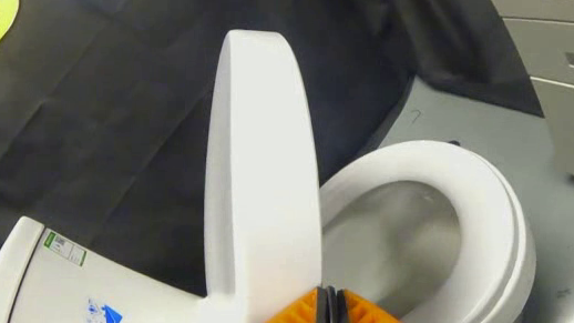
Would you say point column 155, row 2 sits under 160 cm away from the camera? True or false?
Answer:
True.
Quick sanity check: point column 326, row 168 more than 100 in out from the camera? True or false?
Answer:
False.
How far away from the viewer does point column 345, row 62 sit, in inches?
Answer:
The depth is 49.2 in.
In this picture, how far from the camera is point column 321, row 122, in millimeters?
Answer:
That's 1295 mm.
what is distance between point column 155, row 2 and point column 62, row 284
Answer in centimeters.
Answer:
About 92.8 cm, straight-line.
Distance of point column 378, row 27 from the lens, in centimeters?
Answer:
Maybe 120.5 cm.
